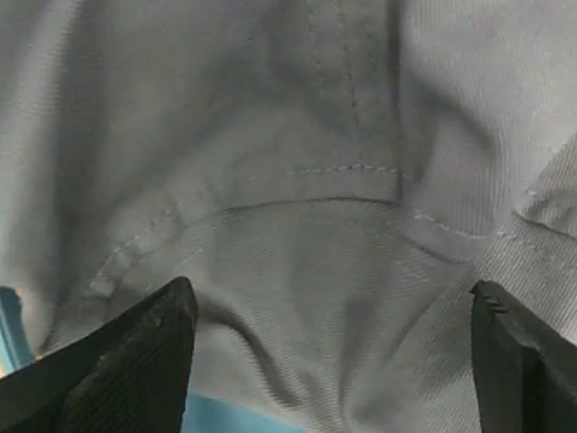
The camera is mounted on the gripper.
Distance from camera to the surface at (92,174): does it exceed 0.091m?
=> Yes.
What distance separates the surface at (543,99) from the camera, in m?
=> Roughly 0.120m.
Camera distance of the surface at (319,77), in m?
=> Roughly 0.130m.
How far does the camera sit from the surface at (416,430), in m?
=> Roughly 0.147m.
0.067m: is the surface at (449,182) farther than that from the camera?
=> Yes.
Estimate the distance that separates the surface at (449,182) and the surface at (331,414). Answer in m.
=> Roughly 0.056m.
